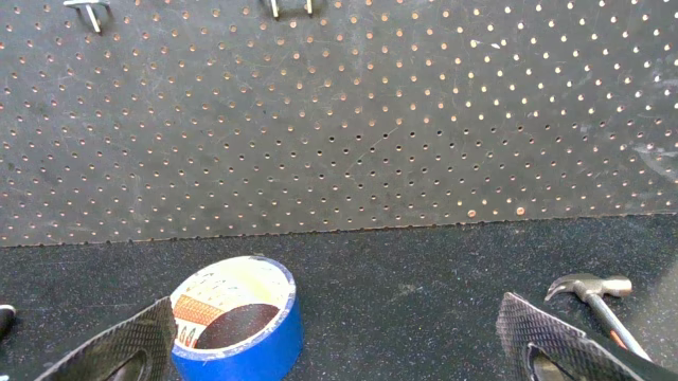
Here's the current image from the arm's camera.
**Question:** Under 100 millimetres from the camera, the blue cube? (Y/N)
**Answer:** No blue cube visible.

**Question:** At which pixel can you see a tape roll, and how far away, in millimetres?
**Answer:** 235,316, 279 millimetres

